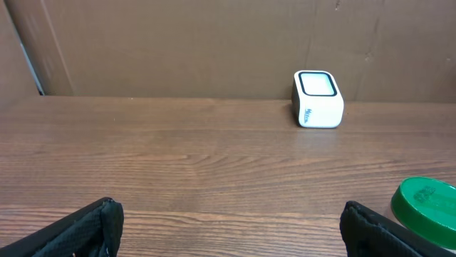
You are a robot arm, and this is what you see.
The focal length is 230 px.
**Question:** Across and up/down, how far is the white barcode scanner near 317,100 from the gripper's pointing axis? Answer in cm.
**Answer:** Right: 18.1 cm, then down: 8.2 cm.

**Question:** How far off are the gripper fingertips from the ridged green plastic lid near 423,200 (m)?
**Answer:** 0.219 m.

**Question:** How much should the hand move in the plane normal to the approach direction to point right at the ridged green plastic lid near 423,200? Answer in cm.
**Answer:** Right: 18.2 cm, then down: 8.1 cm.

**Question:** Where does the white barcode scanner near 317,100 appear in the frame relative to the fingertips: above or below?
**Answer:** Above.

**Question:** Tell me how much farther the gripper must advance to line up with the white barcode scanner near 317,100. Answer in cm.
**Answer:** 37.9 cm.

